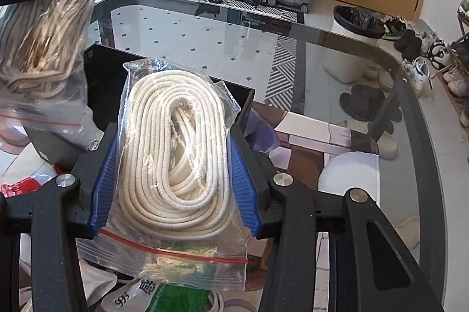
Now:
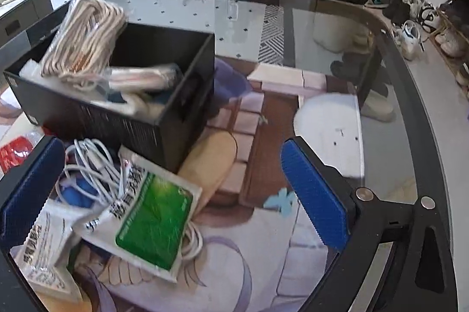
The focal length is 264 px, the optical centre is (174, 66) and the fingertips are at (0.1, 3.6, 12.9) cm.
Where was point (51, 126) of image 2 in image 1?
[64, 166]
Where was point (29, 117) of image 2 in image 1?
[38, 150]
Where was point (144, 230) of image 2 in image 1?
[172, 302]
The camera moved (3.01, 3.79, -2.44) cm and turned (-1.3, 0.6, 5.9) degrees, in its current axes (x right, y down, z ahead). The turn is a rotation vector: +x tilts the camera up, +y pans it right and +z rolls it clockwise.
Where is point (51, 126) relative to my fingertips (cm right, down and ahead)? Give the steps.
Same point in image 1: (64, 166)
Lens distortion: too large to triangulate
Estimated depth ≈ 23.4 cm
Right of the camera ≈ -12.1 cm
Down from the camera ≈ 6.0 cm
From the fingertips = (right, down, depth) - fingertips = (-12.1, 6.0, 23.4) - (0.1, 3.6, 12.9) = (-12.2, 2.4, 10.5) cm
If I closed now, would that point be between the fingertips? no
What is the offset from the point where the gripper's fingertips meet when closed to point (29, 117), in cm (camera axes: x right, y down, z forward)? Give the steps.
Same point in image 1: (38, 150)
Lens distortion: too large to triangulate
Estimated depth ≈ 25.2 cm
Right of the camera ≈ -15.8 cm
Down from the camera ≈ 5.6 cm
From the fingertips = (right, down, depth) - fingertips = (-15.8, 5.6, 25.2) - (0.1, 3.6, 12.9) = (-15.9, 2.0, 12.3) cm
If I closed now, would that point be between the fingertips? no
